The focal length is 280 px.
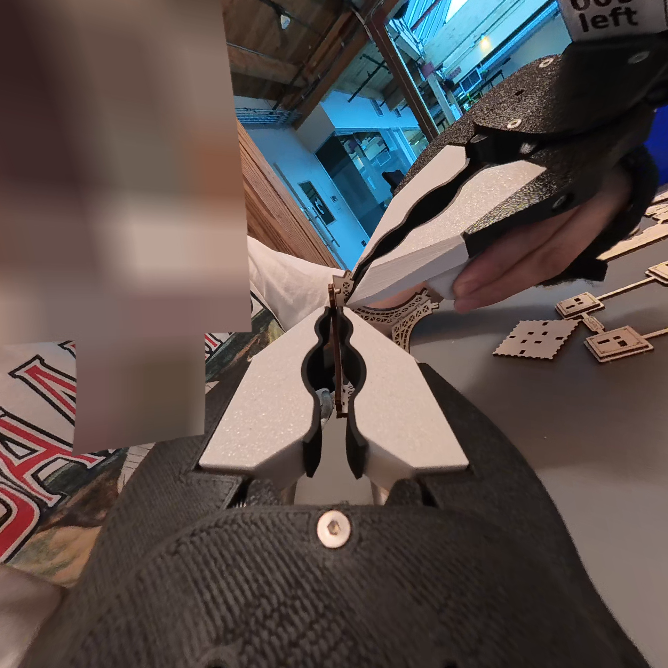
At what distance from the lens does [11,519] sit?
0.186 metres

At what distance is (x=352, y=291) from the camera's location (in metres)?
0.154

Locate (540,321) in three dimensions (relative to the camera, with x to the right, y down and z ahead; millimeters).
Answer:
(176, -10, 239)

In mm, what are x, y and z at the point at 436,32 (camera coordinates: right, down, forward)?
(1711, -5052, 4697)

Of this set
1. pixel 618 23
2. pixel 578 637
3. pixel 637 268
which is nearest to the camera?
pixel 578 637

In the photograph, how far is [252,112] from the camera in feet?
12.865

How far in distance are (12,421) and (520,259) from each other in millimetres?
349

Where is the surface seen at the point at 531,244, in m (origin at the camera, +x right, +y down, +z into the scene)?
(0.097, -0.044, 0.138)

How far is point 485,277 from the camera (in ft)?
0.489

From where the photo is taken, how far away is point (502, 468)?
0.208 feet

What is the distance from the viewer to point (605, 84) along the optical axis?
0.112 metres

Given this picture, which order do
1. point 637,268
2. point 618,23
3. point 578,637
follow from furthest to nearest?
point 637,268 → point 618,23 → point 578,637

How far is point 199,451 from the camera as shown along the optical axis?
6.7 centimetres

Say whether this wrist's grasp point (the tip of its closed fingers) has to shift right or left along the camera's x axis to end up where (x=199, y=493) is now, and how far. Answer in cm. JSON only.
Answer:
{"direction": "left", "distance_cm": 2.8}

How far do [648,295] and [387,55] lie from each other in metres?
5.507

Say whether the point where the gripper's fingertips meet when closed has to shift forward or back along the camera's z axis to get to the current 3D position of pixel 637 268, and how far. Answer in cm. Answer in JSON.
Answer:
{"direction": "forward", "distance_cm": 7.0}

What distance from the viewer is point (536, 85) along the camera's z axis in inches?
5.28

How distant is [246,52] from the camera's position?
3.477m

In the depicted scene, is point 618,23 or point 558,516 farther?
point 618,23

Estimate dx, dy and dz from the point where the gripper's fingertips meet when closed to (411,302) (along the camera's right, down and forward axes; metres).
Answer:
(0.044, -0.004, 0.007)

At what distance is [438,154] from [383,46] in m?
5.529

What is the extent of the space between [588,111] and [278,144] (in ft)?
17.515

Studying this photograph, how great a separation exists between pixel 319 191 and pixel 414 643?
5541 mm

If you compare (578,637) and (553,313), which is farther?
(553,313)

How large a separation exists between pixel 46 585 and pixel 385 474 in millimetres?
288

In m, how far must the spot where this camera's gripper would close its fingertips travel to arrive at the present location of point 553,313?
0.207

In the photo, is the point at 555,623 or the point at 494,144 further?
the point at 494,144
